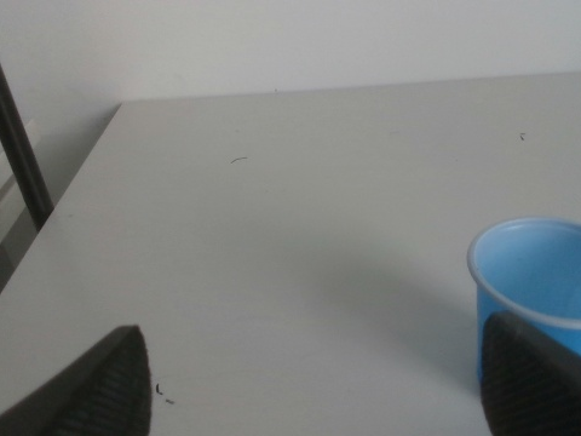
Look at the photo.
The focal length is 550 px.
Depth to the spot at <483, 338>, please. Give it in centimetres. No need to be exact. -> 12 cm
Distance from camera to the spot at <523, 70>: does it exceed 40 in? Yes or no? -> no
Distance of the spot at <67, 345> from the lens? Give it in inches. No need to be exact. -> 13 in
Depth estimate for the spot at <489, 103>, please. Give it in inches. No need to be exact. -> 22 in
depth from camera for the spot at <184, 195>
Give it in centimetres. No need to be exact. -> 46 cm
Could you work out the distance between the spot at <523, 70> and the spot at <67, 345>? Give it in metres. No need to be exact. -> 0.54 m
